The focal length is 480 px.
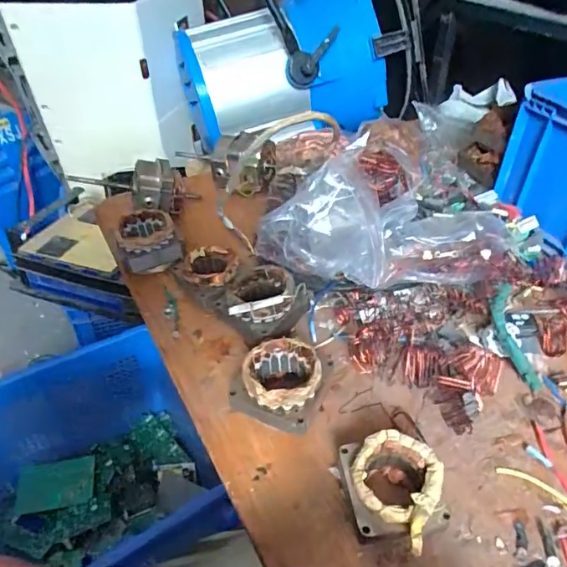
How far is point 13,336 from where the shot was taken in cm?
164.9

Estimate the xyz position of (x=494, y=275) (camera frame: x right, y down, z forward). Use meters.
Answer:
(0.247, -0.009, 0.556)

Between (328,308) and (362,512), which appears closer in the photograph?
(362,512)

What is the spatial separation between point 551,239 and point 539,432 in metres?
0.298

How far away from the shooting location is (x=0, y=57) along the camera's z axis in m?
1.237

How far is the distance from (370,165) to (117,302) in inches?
26.37

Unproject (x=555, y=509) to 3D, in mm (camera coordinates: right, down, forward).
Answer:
(227, 188, 394)

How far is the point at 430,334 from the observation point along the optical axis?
1.729 ft

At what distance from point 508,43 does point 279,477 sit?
1073 millimetres

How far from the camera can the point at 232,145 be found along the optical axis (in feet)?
2.384

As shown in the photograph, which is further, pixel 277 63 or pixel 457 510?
pixel 277 63

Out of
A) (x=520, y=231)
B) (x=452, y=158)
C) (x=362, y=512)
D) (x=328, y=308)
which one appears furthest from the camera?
(x=452, y=158)

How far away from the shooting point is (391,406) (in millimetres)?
477

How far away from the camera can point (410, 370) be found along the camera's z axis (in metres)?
0.490

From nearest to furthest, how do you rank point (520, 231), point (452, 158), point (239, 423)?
point (239, 423), point (520, 231), point (452, 158)

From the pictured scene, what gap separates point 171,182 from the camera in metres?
0.660

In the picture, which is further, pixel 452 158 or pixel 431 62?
pixel 431 62

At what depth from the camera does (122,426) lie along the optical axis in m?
1.176

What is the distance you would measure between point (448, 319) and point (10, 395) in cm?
85.8

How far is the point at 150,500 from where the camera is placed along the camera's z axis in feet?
3.386

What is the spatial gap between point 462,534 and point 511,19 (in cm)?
107.0

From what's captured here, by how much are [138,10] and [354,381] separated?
39.00 inches

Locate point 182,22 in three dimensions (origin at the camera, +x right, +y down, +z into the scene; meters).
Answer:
(-0.242, -0.628, 1.148)
